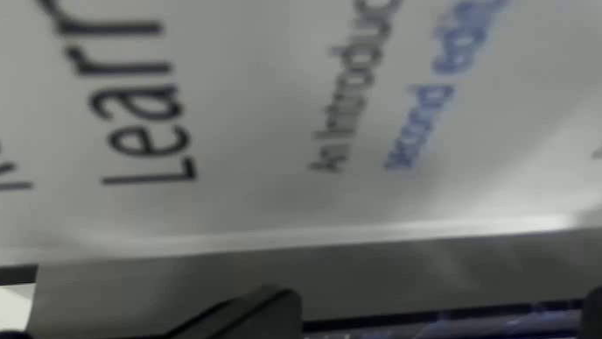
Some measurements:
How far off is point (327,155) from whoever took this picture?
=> 70 mm
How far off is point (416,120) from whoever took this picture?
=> 64 mm
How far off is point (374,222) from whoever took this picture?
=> 93 mm
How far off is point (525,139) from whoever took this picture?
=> 70 mm
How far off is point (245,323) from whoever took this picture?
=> 115 mm
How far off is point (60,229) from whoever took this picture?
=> 84 mm
